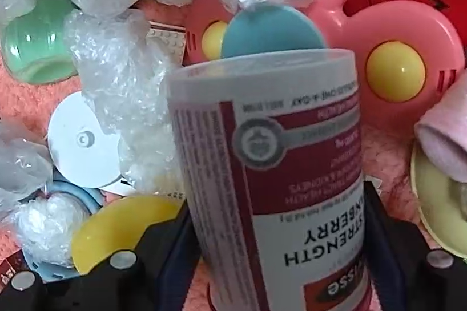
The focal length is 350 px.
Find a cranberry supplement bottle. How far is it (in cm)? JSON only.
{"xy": [273, 199], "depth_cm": 7.5}
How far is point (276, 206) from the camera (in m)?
0.076
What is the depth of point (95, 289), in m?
0.062
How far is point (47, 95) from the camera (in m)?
0.174
